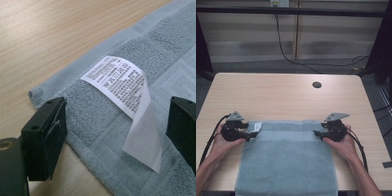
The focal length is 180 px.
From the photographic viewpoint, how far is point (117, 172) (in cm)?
10.6

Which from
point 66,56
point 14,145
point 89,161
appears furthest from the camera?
point 66,56

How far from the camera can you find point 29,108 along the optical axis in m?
0.118

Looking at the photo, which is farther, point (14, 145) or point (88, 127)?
point (88, 127)

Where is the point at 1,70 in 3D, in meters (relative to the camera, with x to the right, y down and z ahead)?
(-0.070, -0.020, 0.129)

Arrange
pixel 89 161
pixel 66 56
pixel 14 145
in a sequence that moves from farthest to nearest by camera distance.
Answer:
pixel 66 56 > pixel 89 161 > pixel 14 145

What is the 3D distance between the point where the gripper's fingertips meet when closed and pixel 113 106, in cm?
1.2

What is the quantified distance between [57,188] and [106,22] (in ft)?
0.475

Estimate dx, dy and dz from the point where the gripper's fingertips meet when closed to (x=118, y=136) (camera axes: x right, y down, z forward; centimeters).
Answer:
(0.3, 1.8, 0.3)

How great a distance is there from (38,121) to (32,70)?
2.83 inches

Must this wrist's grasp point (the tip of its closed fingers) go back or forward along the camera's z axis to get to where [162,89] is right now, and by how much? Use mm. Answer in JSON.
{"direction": "forward", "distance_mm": 26}

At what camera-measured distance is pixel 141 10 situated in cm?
18.6

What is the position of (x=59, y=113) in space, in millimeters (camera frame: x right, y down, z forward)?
(-18, 7, 87)

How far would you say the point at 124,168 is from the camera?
0.354ft

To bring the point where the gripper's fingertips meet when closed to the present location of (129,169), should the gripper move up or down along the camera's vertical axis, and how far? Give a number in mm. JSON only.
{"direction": "down", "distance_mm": 36}

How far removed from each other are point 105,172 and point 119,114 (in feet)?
0.127

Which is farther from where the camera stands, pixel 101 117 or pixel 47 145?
pixel 101 117

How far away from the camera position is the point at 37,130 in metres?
0.065

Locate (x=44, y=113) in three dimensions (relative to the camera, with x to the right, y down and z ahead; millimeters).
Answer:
(-24, 7, 79)

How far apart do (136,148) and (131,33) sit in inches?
4.14

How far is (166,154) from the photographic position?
10.5 cm

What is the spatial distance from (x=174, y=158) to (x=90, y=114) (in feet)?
0.189

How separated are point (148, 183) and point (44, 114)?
75 mm

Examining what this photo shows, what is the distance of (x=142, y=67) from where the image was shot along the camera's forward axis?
0.482ft

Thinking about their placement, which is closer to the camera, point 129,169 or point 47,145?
point 47,145

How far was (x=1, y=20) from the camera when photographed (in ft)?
0.502

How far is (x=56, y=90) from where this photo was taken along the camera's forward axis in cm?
12.7
